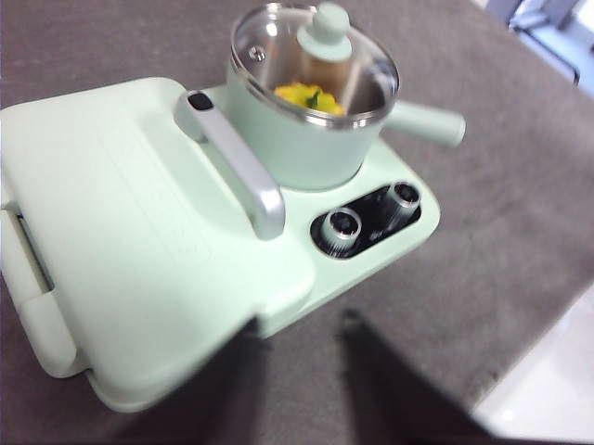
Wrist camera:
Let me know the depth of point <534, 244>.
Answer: 52.9 cm
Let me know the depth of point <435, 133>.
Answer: 42.4 cm
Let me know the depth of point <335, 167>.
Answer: 38.8 cm
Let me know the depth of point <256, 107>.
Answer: 34.7 cm
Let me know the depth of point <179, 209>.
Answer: 32.2 cm
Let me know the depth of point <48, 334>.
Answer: 26.1 cm
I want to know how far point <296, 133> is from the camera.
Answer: 34.6 cm
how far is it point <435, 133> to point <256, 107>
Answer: 18.8 cm
